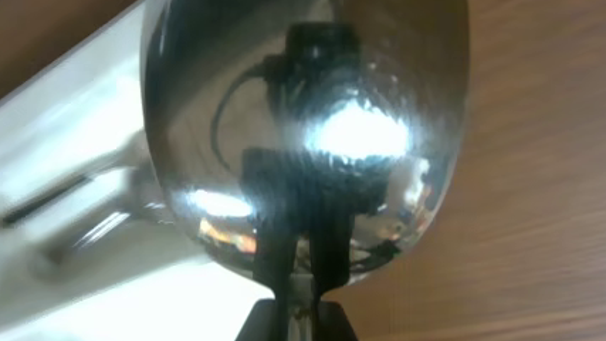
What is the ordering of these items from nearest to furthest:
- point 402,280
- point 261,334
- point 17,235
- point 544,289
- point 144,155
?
1. point 261,334
2. point 544,289
3. point 402,280
4. point 144,155
5. point 17,235

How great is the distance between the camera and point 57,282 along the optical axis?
0.320m

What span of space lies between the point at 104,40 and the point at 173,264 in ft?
0.475

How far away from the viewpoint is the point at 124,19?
0.203 metres

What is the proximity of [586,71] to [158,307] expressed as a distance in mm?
277

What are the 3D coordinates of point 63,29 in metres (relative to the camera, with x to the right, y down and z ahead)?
(-0.148, -0.087, 0.277)

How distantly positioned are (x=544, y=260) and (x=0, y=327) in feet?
1.132

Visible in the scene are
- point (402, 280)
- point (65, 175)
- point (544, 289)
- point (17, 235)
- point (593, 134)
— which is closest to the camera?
point (593, 134)

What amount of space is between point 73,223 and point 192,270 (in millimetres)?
93

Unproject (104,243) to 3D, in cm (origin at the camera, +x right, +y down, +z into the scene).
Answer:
(-13.2, 4.8, 30.4)

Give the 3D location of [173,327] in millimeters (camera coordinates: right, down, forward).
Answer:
(-86, 104, 306)

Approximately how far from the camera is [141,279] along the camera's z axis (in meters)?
0.304

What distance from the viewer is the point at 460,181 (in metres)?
0.223

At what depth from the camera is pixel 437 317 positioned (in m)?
0.245

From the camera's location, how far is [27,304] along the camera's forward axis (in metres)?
0.315

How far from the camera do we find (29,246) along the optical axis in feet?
1.080

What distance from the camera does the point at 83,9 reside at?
26.8 cm

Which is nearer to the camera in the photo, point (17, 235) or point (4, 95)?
point (4, 95)

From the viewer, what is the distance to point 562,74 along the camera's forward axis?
0.648 feet

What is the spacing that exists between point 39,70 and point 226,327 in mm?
204

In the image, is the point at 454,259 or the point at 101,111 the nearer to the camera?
the point at 454,259

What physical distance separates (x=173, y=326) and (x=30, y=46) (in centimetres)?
20.4

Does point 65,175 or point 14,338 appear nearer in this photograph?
point 65,175
